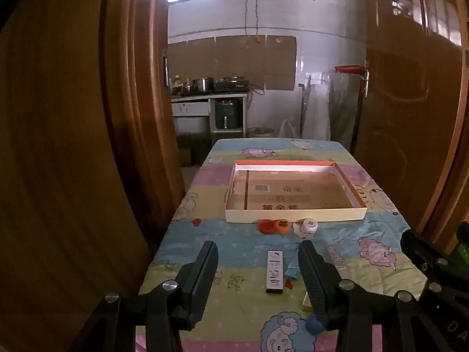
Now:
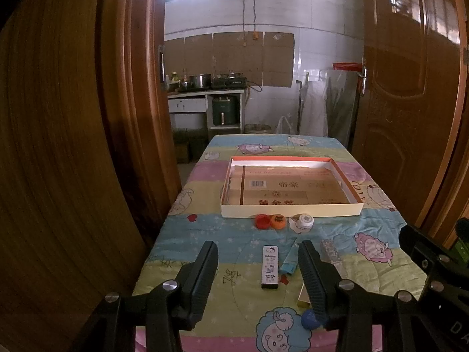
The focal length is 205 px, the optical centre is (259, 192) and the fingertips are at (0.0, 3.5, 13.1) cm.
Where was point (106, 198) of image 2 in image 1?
[110, 202]
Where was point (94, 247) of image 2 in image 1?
[99, 252]
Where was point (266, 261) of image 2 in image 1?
[270, 265]
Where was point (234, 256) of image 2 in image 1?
[239, 261]
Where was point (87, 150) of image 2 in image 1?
[92, 153]
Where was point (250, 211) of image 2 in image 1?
[255, 216]
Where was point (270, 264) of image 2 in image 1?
[275, 269]
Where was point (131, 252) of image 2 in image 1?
[135, 257]
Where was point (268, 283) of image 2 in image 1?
[272, 288]
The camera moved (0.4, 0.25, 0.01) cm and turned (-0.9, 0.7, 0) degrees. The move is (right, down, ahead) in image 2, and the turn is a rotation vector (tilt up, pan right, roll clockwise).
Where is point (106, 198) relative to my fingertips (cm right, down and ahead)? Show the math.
In image 1: (110, 202)
Lens distortion: too large to triangulate
Estimated depth ≈ 22.8 cm
Right of the camera ≈ -21.4 cm
Down from the camera ≈ 0.8 cm
From the fingertips = (right, down, depth) - fingertips = (-21.4, 0.8, 22.8) - (0.0, 3.5, 13.1) = (-21.4, -2.7, 9.7) cm
Is that point where the fingertips would close? no
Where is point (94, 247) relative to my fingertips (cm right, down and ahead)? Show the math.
In image 1: (99, 252)
Lens distortion: too large to triangulate
Estimated depth ≈ 19.8 cm
Right of the camera ≈ -21.7 cm
Down from the camera ≈ 7.3 cm
From the fingertips = (right, down, depth) - fingertips = (-21.7, 7.3, 19.8) - (0.0, 3.5, 13.1) = (-21.7, 3.8, 6.7) cm
Is that point where the fingertips would close? no
